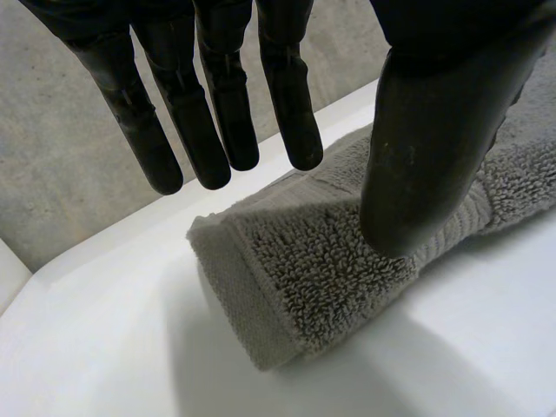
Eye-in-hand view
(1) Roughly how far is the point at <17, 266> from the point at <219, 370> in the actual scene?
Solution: 44.2 centimeters
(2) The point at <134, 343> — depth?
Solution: 25.7 centimeters
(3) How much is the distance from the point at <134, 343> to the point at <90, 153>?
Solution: 36.2 centimeters
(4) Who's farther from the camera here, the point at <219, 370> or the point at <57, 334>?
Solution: The point at <57, 334>
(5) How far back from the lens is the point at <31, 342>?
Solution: 31.6 centimeters
